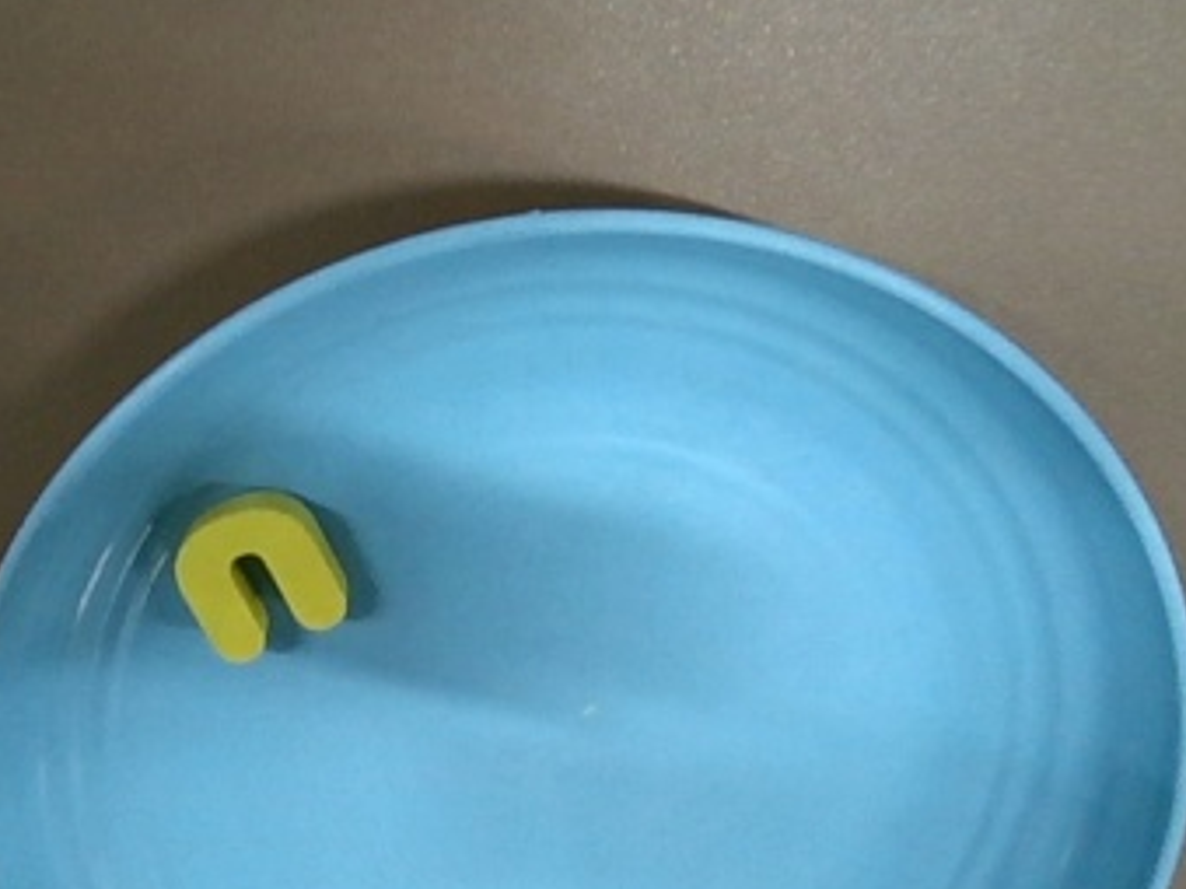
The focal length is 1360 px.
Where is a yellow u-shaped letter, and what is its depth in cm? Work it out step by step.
Position in the image: (274, 530)
Edges: (193, 607), (327, 540)
Span in the image = √((327 − 193)² + (607 − 540)²) = 150 px
Physical span ≈ 2.4 cm
Distance from the camera = focal length × physical span / span in the image = 1360 × 2.4 / 150 = 21.8 cm
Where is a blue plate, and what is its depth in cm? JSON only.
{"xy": [764, 624], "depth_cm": 22.7}
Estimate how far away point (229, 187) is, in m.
0.201
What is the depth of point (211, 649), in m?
0.222
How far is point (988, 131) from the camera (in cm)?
20.3
